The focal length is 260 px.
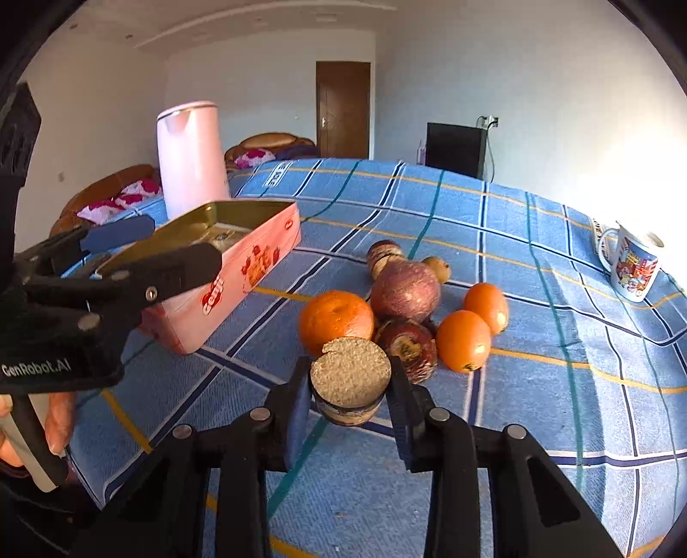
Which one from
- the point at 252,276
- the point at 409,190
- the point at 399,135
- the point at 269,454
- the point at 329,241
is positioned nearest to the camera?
the point at 269,454

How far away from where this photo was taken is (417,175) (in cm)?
40.4

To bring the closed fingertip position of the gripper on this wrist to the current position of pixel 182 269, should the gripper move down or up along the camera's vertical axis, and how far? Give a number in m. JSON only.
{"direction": "up", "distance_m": 0.046}

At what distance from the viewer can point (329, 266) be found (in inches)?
9.95

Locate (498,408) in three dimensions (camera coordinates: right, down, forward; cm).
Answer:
(9.1, 6.7, 12.8)

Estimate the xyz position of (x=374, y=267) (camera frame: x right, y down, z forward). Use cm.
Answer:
(2.3, -2.4, 21.7)

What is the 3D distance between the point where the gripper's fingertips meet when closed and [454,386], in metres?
0.07

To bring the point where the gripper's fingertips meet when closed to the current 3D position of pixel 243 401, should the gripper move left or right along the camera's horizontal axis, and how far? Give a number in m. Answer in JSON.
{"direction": "left", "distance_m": 0.060}

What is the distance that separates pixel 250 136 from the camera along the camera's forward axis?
344.4 cm

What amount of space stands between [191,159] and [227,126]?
414.5 cm

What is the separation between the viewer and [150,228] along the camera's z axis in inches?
5.75

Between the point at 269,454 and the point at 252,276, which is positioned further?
the point at 252,276

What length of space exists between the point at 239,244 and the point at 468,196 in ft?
1.14

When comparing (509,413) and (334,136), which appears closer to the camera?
(509,413)

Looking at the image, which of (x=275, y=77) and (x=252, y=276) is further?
(x=275, y=77)

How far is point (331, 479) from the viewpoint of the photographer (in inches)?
4.03

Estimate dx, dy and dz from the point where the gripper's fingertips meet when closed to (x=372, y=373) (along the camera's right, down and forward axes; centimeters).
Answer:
(0.9, -0.5, -2.6)

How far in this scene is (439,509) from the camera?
0.04m

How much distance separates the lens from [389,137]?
3.19 meters

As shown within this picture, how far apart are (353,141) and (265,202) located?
4.39 m

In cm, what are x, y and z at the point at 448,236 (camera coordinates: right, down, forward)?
(13.0, -7.7, 31.7)

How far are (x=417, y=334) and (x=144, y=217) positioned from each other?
0.648 feet

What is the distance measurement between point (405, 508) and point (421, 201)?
1.266 feet

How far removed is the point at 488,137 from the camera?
132.4 centimetres

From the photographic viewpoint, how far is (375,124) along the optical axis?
3656mm

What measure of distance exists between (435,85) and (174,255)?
8.770 ft

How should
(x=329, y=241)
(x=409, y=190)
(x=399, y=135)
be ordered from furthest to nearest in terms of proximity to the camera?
(x=399, y=135) → (x=409, y=190) → (x=329, y=241)
